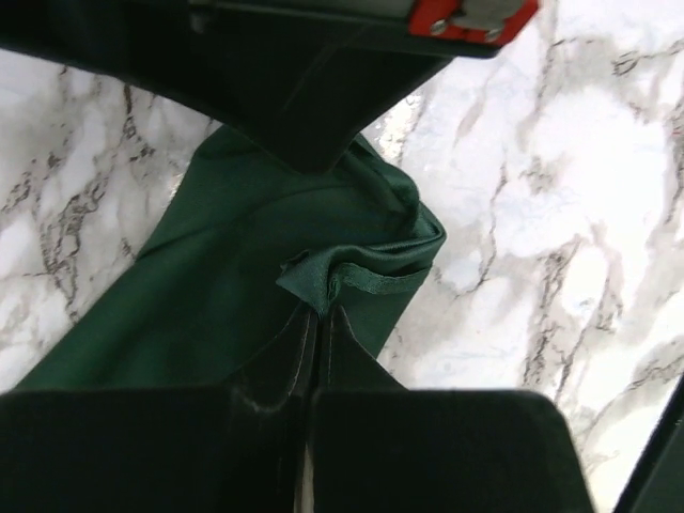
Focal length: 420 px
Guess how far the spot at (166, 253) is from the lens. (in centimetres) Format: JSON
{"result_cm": 14.7}
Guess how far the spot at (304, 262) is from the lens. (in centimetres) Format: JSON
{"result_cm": 14.1}
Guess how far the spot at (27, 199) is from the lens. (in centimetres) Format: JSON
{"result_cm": 13.6}
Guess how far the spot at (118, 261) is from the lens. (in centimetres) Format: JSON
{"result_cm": 14.7}
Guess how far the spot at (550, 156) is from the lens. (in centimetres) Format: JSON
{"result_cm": 18.1}
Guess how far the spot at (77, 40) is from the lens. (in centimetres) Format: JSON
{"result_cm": 6.2}
